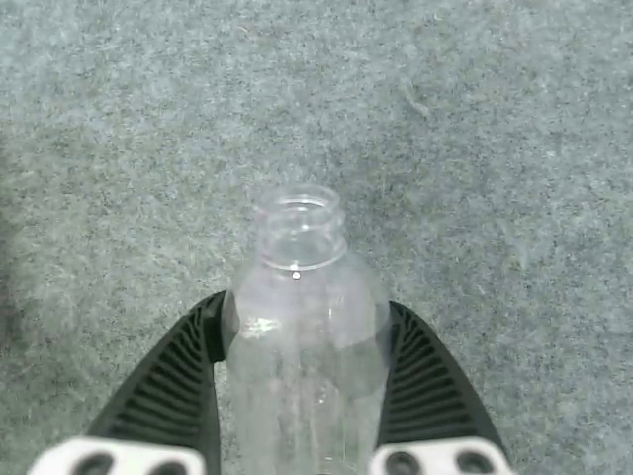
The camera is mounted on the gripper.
the spot at pixel x=169, y=198 distance to camera:
25.4cm.
the spot at pixel x=72, y=102 distance from viewpoint:
26.9cm.
the spot at pixel x=549, y=379 observed depth:
23.6cm.
estimated depth of the spot at pixel x=50, y=325:
23.7cm.
real distance the spot at pixel x=549, y=379 to the spot at pixel x=50, y=325:
26.5cm.
